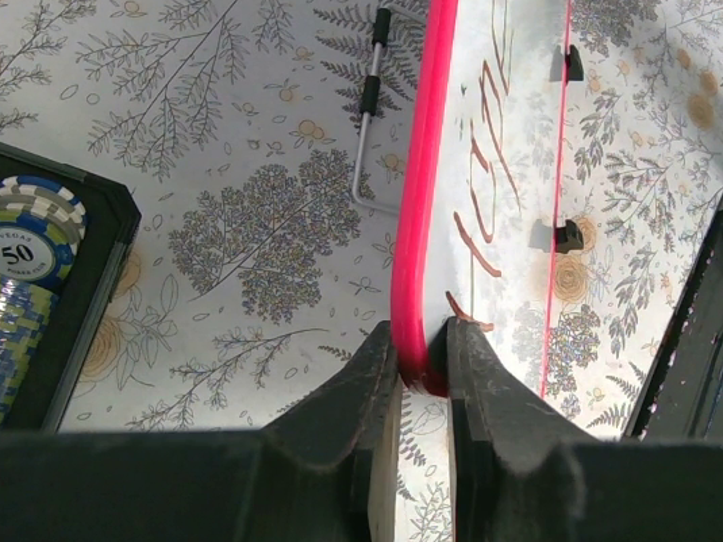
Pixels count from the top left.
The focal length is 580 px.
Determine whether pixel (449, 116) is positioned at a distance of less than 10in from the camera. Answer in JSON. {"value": true}
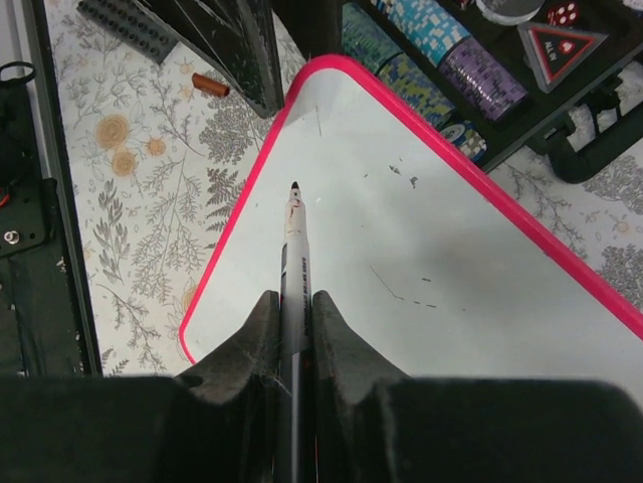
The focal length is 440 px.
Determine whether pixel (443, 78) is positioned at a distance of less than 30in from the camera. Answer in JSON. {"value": true}
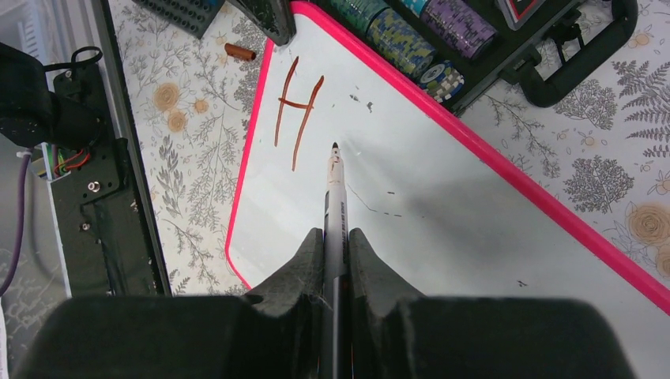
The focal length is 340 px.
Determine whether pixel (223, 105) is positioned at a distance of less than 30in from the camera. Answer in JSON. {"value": true}
